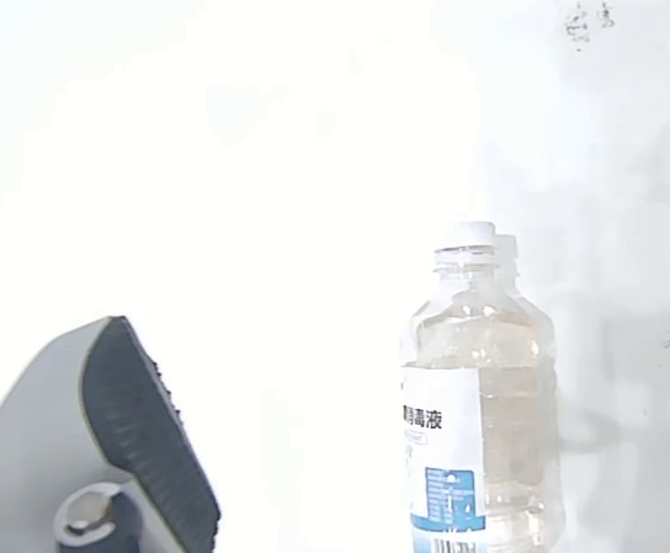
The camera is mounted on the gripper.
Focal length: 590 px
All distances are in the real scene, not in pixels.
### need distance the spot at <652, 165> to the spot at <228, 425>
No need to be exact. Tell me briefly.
My estimate is 0.27 m.

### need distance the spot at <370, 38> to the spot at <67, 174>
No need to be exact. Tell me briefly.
My estimate is 0.20 m.

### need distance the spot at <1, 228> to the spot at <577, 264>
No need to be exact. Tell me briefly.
My estimate is 0.36 m.

